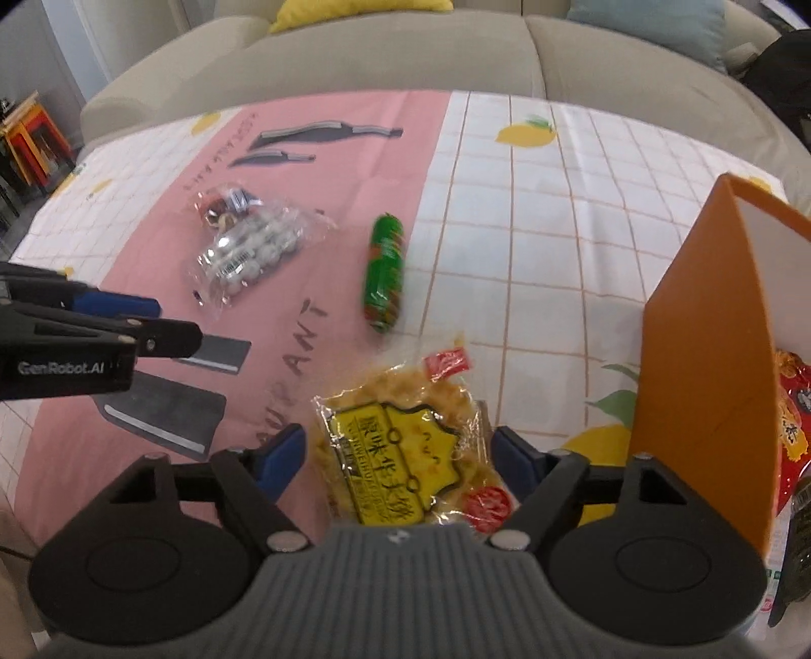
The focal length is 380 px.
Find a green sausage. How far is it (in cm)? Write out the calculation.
Pixel: (384, 270)
Edges: (365, 271), (403, 275)
Apparent size = sqrt((403 - 365)^2 + (275 - 271)^2) = 38 px
Actual size ≈ 2.3 cm
Depth = focal length * actual size / apparent size = 380 * 2.3 / 38 = 23.0 cm
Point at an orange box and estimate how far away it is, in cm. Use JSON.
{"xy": [704, 385], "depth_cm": 11.1}
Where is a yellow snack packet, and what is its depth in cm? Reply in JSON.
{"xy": [405, 450], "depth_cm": 14.1}
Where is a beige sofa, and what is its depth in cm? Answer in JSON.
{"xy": [405, 55], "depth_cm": 46.9}
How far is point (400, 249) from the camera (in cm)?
24.0
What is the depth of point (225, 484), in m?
0.07
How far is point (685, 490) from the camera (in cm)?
6.3
